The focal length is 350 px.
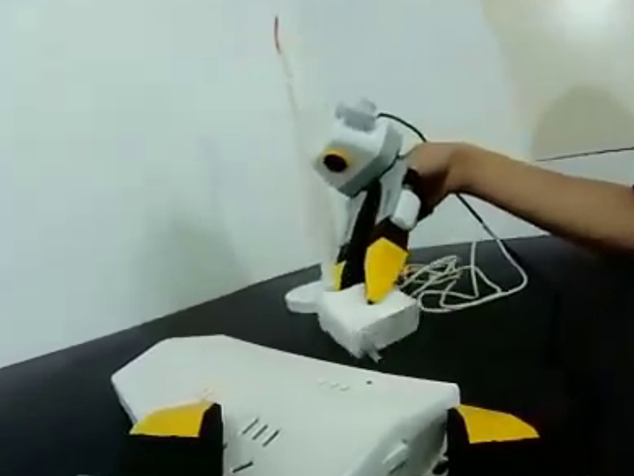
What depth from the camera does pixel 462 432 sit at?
84 mm

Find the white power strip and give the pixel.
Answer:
[294,444]

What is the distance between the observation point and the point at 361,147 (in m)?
0.304

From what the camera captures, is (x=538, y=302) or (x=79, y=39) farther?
(x=79, y=39)

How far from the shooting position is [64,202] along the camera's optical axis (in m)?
0.434

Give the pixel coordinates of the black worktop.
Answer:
[587,338]

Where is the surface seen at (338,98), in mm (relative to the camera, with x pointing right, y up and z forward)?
(50, 352, 820)

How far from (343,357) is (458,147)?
10.14 inches

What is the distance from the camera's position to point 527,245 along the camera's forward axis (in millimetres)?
498

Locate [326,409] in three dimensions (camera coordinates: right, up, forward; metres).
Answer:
(0.003, -0.064, 0.117)

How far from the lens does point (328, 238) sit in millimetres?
477

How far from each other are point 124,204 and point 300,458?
54.3 centimetres

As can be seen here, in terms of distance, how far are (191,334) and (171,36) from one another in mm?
590

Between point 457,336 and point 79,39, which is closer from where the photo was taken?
point 457,336

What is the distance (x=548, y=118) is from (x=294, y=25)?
715 mm

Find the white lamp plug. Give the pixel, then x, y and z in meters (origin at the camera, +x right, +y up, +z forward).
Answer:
[369, 320], at (0.038, -0.060, 0.244)

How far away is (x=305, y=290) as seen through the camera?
0.464 meters

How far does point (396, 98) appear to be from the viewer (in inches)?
28.55

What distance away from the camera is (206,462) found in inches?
2.90

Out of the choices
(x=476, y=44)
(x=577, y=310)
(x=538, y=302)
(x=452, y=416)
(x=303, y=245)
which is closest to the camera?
(x=452, y=416)
